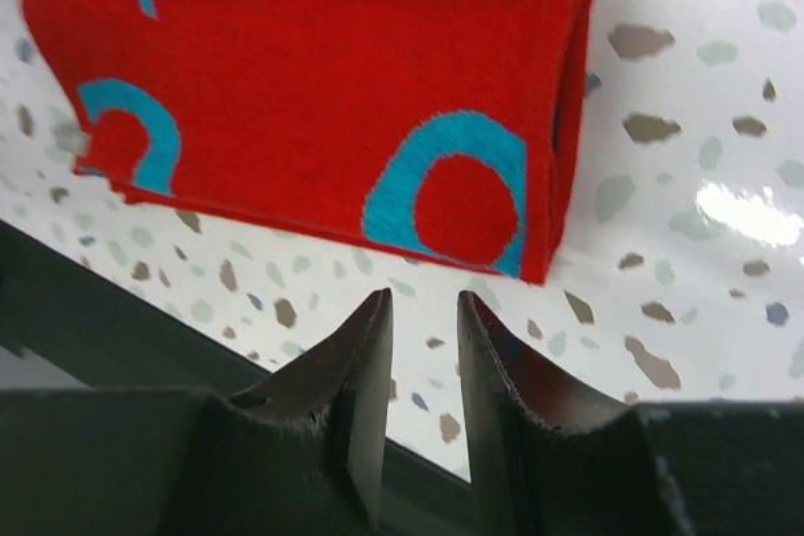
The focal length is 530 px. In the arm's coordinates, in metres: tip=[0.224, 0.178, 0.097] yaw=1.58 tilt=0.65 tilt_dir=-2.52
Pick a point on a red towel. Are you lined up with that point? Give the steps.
Red towel: at (362, 81)
Going straight down, the gripper lands at: (490, 234)
Error right in the picture ≈ -0.056 m
Error up in the picture ≈ 0.055 m
Picture right, in the arm's axes = (cos(yaw), sin(yaw)) = (cos(1.58), sin(1.58)) = (-0.009, 1.000)
Picture up, in the arm's axes = (-sin(yaw), cos(yaw)) = (-1.000, -0.009)
Move = error right × picture right + error up × picture up = -0.056 × (-0.009, 1.000) + 0.055 × (-1.000, -0.009) = (-0.054, -0.056) m
New position = tip + move = (0.224, 0.178) + (-0.054, -0.056) = (0.170, 0.122) m
Distance to move = √((-0.054)² + (-0.056)²) = 0.078 m
Lined up (within 0.02 m)? 0.078 ≥ 0.02, so no
